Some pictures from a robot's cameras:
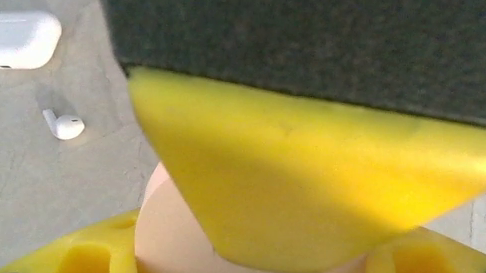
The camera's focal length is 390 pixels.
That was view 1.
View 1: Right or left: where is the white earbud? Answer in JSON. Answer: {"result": "left"}
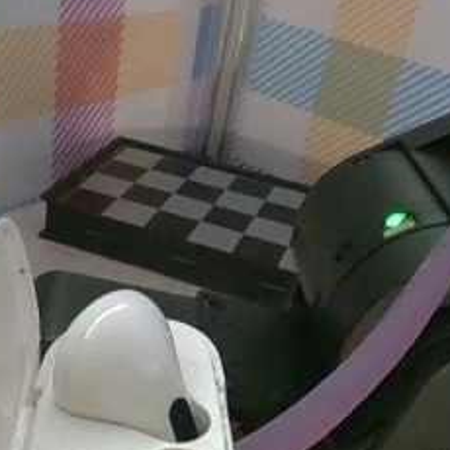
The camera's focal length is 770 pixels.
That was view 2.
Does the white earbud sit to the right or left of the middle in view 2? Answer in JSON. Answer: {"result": "left"}
